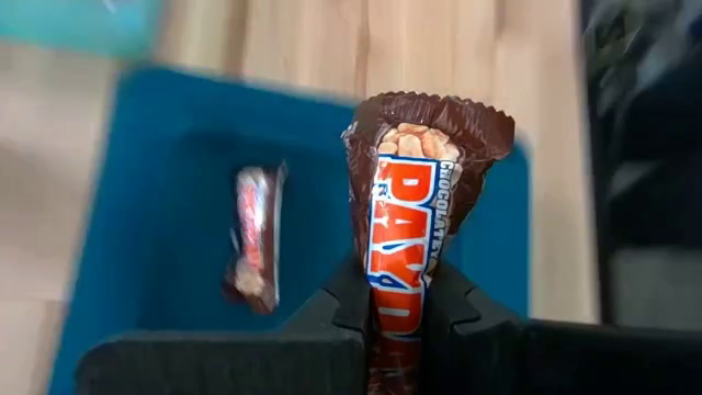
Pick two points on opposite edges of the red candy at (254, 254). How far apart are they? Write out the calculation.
Actual size ≈ 9.2 cm
Opposite edges: (251, 307), (260, 165)
Size in pixels = √((260 - 251)² + (307 - 165)²) = 142 px
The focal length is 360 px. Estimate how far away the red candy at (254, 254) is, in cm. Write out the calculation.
Distance from the camera = focal length · actual size / size in pixels = 360 · 9.2 / 142 = 23.3 cm
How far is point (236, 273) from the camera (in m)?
0.223
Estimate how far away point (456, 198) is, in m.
0.078
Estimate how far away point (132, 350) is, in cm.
3.5
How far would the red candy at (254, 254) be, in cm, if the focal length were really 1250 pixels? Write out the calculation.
Distance from the camera = focal length · actual size / size in pixels = 1250 · 9.2 / 142 = 81.0 cm
